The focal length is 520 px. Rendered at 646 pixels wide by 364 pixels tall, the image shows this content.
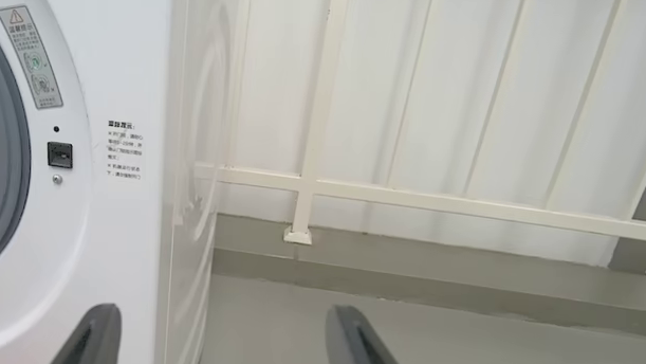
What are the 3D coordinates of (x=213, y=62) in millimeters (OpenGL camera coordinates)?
(-128, 136, -618)

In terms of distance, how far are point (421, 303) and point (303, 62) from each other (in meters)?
0.655

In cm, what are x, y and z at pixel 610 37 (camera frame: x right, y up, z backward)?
(58.9, 29.2, -130.1)

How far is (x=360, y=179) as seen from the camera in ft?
4.782

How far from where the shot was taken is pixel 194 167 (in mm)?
566

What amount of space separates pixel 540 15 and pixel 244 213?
84.2 cm

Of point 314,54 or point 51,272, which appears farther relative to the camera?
point 314,54

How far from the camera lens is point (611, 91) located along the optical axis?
147.4cm

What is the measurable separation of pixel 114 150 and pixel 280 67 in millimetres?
971

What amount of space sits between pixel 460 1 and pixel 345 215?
1.896ft

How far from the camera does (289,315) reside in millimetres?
1159

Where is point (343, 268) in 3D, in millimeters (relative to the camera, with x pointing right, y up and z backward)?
(47, -212, -1308)

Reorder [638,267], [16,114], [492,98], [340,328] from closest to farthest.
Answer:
[340,328] → [16,114] → [492,98] → [638,267]

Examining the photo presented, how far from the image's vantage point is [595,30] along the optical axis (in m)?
1.408

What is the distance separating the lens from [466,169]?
4.773 feet

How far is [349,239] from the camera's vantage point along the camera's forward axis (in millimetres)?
1476

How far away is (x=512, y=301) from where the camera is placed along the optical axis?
1335 millimetres

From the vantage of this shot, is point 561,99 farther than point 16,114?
Yes

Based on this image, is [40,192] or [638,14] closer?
[40,192]

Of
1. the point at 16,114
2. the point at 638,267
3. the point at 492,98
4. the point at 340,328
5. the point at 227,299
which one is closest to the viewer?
the point at 340,328

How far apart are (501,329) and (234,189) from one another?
2.459 feet

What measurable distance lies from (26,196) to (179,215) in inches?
5.74

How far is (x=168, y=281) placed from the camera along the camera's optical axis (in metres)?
0.491
